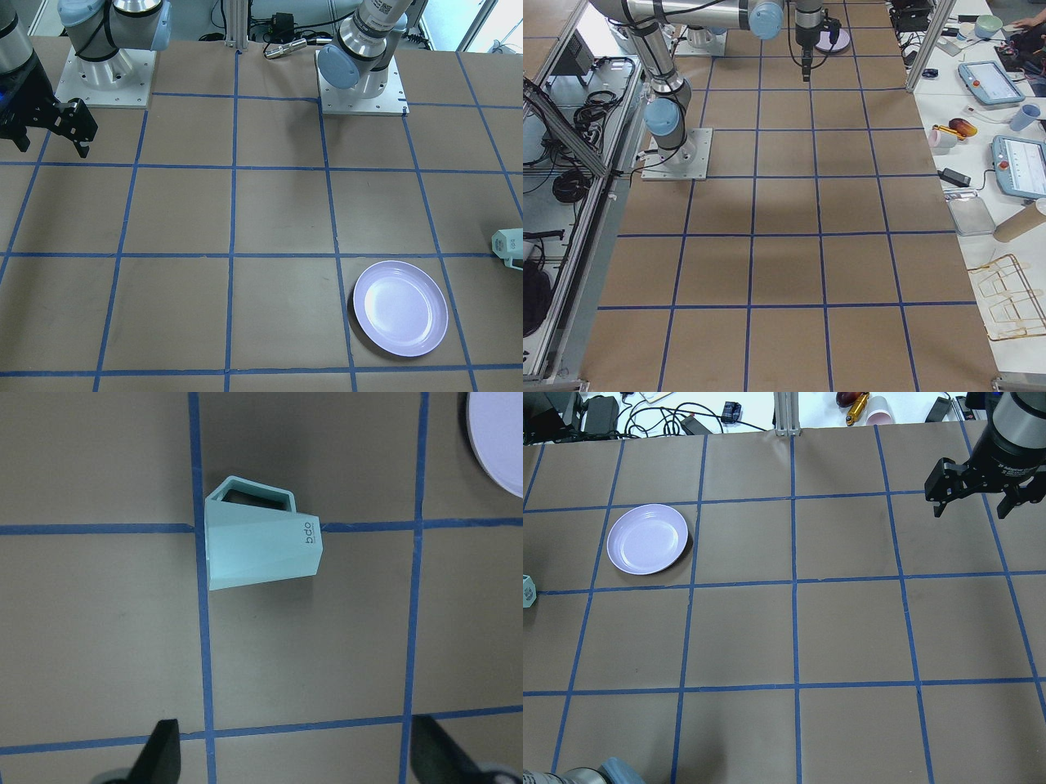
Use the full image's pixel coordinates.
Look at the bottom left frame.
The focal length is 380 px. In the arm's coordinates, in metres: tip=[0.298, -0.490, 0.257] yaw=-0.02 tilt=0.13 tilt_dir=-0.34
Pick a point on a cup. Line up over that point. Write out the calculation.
Cup: pixel (261, 548)
Where the gripper would land: (246, 605)
Error right in the picture ≈ 0.010 m
Error up in the picture ≈ 0.066 m
Picture right, in the arm's axes = (cos(yaw), sin(yaw)) = (cos(-0.02), sin(-0.02)) = (1.000, -0.020)
Picture up, in the arm's axes = (-sin(yaw), cos(yaw)) = (0.020, 1.000)
Move = error right × picture right + error up × picture up = 0.010 × (1.000, -0.020) + 0.066 × (0.020, 1.000) = (0.011, 0.066) m
New position = tip + move = (0.298, -0.490) + (0.011, 0.066) = (0.309, -0.424) m
Distance to move = √(0.011² + 0.066²) = 0.067 m
Lined up before the move (within 0.02 m)? 0.067 ≥ 0.02, so no
